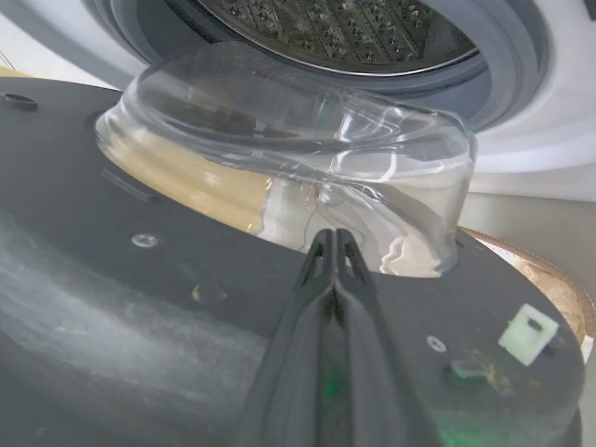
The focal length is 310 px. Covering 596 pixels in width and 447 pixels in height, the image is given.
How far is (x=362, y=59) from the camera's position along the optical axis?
1.521 feet

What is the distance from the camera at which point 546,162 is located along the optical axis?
0.27 meters

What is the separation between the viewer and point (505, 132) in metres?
0.24

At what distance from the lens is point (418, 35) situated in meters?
0.45

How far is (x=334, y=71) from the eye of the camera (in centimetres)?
42.0

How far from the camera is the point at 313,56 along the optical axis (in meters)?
0.45

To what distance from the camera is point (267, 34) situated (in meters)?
0.43

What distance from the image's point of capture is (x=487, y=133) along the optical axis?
0.843ft
